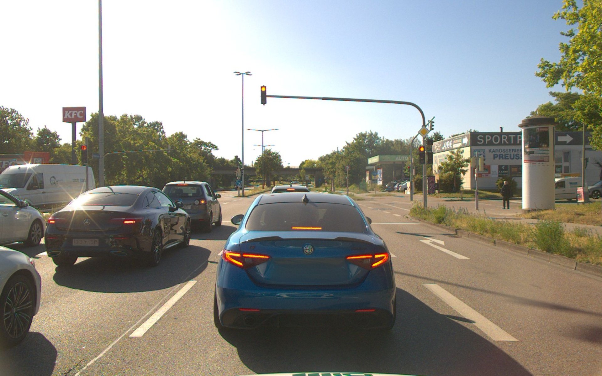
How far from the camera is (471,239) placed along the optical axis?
1518 centimetres

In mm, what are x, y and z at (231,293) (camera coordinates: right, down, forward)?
(-679, 944, 4625)

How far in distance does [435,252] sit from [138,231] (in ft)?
22.4

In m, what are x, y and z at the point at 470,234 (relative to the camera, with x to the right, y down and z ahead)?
(5.18, 1.48, 15.96)

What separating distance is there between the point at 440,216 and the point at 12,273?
17123 mm

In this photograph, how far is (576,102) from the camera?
58.5 feet

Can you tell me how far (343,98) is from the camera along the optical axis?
24759mm

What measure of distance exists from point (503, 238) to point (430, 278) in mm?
6418

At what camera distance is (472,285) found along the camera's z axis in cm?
799

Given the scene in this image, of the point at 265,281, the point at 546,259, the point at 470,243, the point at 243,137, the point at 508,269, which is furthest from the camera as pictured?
the point at 243,137

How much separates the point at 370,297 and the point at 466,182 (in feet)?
181

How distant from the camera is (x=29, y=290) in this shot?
16.2 ft

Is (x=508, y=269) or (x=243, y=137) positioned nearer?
(x=508, y=269)

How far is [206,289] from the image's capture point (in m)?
7.41

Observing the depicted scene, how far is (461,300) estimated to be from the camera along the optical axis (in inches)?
270

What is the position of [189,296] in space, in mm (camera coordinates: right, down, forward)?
(-1580, 1452, 6894)

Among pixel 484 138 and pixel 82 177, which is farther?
pixel 484 138

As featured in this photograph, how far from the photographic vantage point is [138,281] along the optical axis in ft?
26.1

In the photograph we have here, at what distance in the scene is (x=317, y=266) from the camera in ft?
15.3

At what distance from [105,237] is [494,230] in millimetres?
10680

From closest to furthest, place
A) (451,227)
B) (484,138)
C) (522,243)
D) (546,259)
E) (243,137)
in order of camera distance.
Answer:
(546,259) < (522,243) < (451,227) < (484,138) < (243,137)

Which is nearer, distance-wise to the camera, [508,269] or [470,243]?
[508,269]

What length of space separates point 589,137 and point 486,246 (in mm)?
6513
